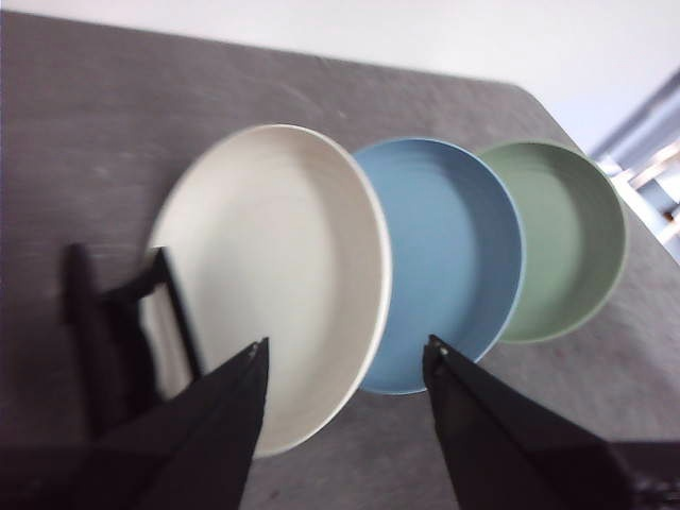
Teleop check — nudging the hand 0.3 meters forward, would it still be short of the light blue plate at (454,227)?
A. No B. Yes
Answer:
A
Check whether the end effector's approach axis comes within 0.048 meters of the light blue plate at (454,227).
A. Yes B. No
Answer:
B
The pale green plate at (565,199) on the left side of the tool?
A. Yes B. No
Answer:
B
